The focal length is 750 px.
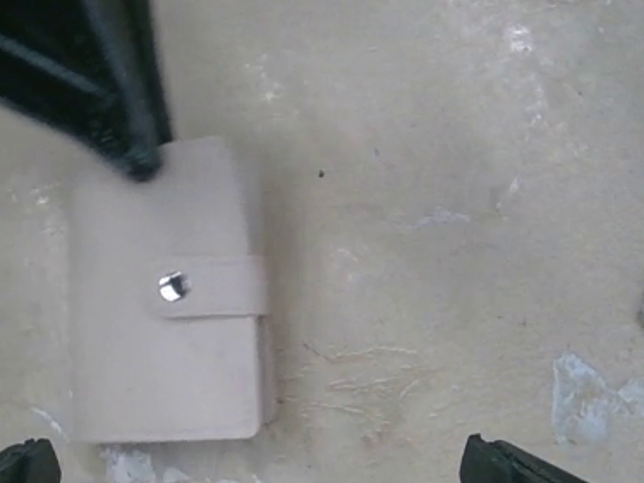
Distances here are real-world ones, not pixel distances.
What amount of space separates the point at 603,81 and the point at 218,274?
0.522 feet

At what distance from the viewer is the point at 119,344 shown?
0.262 meters

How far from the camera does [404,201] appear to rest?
0.943 ft

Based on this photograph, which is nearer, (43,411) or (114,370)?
(114,370)

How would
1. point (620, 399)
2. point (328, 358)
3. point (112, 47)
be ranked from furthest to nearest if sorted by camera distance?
point (328, 358)
point (620, 399)
point (112, 47)

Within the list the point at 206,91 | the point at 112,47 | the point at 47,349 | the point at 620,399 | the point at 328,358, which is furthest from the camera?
the point at 206,91

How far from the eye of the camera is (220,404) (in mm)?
249

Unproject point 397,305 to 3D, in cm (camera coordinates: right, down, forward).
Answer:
(2.7, 2.4, 27.6)

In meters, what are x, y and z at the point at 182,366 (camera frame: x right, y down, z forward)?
(-0.049, 0.044, 0.255)

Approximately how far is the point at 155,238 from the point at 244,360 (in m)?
0.056

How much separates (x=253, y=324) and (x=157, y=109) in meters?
0.078

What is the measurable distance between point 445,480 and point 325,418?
4.7 cm

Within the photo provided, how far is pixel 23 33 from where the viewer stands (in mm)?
217

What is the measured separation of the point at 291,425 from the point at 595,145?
15.0cm

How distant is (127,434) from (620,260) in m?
0.183

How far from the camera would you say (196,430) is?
0.250 meters

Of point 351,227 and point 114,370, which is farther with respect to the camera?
point 351,227

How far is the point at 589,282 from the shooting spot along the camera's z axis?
267mm

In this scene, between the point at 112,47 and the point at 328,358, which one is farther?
the point at 328,358

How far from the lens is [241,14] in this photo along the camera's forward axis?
325 millimetres

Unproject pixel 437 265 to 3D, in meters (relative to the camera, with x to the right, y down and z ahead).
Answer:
(0.042, 0.009, 0.278)

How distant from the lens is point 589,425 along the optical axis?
25.3 cm

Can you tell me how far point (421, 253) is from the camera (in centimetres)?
28.0
